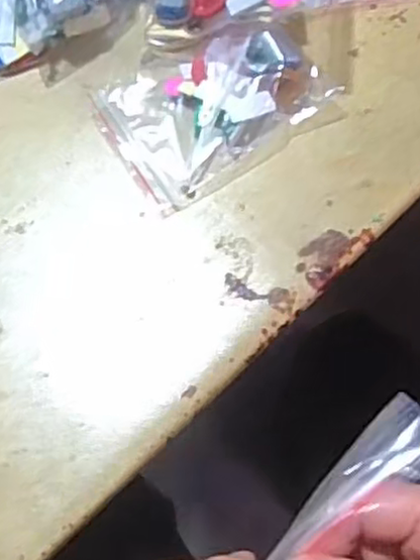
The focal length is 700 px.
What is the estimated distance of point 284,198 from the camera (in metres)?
0.359

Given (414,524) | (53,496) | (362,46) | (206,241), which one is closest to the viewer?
(414,524)

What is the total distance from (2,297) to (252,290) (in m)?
0.123

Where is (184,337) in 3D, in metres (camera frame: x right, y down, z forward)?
(-0.012, 0.027, 0.333)

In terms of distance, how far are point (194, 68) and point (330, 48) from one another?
0.265 feet

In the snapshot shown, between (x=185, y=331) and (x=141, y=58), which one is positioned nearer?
(x=185, y=331)

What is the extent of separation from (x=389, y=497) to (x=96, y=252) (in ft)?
0.587

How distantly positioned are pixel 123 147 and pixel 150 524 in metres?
0.382

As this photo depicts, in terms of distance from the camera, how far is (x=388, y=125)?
369 millimetres

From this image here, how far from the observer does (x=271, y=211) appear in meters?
0.357

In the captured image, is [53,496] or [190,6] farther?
[190,6]

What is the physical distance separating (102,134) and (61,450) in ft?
0.535

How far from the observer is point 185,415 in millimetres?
323

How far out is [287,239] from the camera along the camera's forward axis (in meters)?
0.350

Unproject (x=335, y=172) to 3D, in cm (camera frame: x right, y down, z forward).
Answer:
(6.6, -5.6, 36.2)

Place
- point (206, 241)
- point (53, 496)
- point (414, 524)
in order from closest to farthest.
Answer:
point (414, 524), point (53, 496), point (206, 241)

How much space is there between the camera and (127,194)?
0.361m

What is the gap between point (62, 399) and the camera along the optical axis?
32.6cm

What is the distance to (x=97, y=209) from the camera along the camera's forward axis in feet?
1.182

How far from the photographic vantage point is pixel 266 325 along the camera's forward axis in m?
0.335

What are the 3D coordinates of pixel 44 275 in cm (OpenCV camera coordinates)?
(-8.2, -0.2, 34.9)

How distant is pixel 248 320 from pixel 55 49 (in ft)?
0.655

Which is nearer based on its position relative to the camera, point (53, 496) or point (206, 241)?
point (53, 496)
